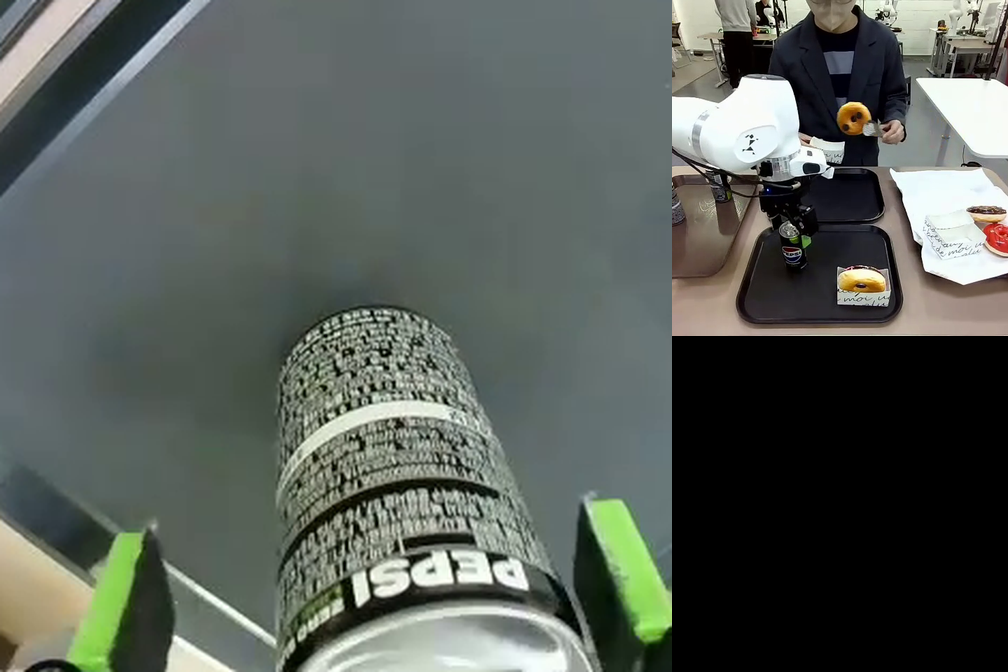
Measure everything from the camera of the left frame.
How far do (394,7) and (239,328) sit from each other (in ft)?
0.307

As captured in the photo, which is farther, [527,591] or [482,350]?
[482,350]

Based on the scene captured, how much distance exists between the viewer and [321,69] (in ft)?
0.594

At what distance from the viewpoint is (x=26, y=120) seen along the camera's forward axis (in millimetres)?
180

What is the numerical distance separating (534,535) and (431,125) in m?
0.106

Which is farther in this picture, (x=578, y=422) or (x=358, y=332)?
(x=578, y=422)

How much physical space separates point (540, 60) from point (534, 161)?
0.087 feet

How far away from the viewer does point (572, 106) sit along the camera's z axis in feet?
0.618

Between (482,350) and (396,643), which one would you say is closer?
(396,643)

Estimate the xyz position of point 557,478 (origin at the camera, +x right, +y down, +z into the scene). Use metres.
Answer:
(0.071, 0.046, 0.241)

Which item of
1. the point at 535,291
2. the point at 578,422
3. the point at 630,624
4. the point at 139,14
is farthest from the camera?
the point at 578,422

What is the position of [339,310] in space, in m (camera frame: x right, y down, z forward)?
(0.001, -0.007, 0.209)

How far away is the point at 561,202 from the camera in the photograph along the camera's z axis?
200mm

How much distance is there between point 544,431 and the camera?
0.760ft

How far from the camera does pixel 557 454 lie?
0.236 metres

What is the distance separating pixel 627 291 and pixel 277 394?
0.105m

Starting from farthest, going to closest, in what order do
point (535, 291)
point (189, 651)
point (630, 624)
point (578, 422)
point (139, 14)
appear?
point (189, 651)
point (578, 422)
point (535, 291)
point (139, 14)
point (630, 624)

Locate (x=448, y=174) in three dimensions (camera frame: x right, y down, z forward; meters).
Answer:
(0.029, -0.041, 0.195)

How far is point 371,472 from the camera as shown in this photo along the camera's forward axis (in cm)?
13.9

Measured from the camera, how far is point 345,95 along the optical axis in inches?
7.25

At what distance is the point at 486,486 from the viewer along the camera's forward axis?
5.30 inches

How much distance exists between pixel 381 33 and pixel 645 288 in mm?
105

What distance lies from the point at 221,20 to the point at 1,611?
0.702 feet
